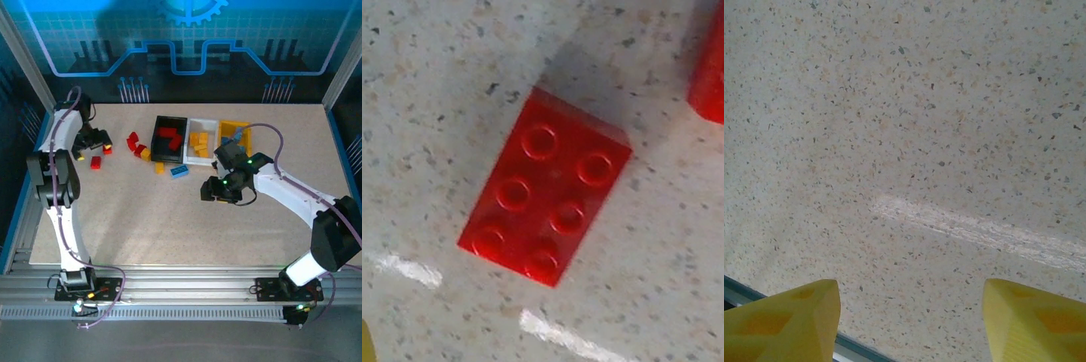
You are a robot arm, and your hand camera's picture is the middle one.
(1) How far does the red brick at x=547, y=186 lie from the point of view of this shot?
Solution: 5.5 in from the camera.
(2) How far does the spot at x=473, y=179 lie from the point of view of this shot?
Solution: 6.4 in from the camera.
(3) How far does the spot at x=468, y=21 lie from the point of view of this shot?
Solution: 5.7 in from the camera.
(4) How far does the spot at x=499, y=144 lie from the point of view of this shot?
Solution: 6.2 in from the camera.
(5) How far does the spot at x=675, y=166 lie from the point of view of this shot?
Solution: 6.2 in from the camera.
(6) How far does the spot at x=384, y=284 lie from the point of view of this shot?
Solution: 7.0 in from the camera.
